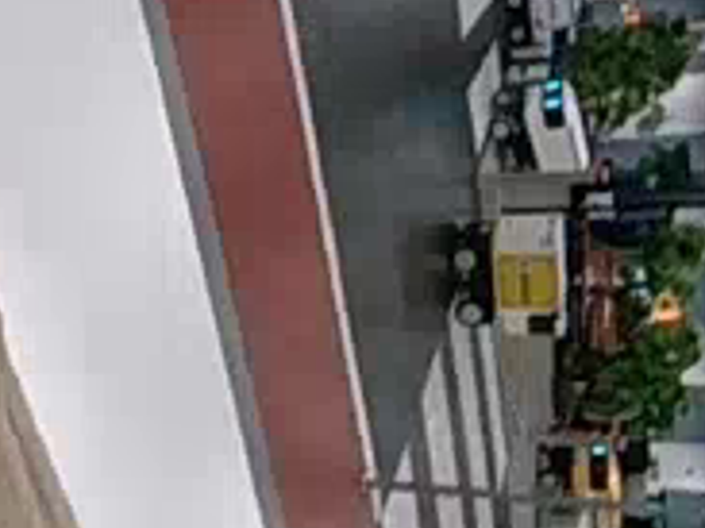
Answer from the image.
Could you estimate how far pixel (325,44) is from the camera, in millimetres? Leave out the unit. 3417
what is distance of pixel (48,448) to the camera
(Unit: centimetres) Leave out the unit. 36.5
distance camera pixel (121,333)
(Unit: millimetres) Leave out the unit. 426
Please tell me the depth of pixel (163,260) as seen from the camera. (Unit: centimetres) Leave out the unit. 46.7
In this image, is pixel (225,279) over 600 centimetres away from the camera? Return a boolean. False
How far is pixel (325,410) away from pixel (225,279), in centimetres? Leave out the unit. 110.6
